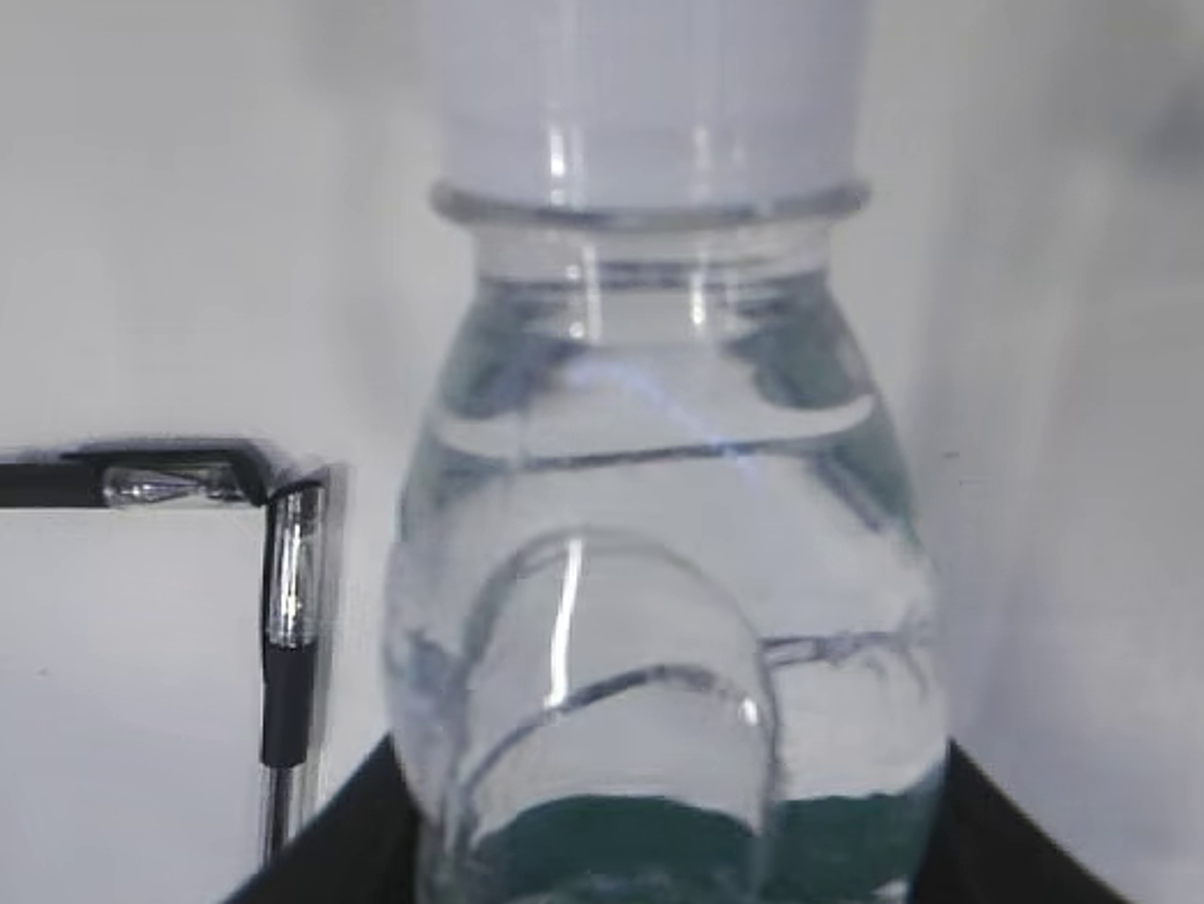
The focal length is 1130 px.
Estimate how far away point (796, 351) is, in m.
0.23
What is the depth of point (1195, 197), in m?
0.20
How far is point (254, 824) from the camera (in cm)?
29.6
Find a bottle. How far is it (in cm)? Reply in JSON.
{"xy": [656, 386], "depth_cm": 24.1}
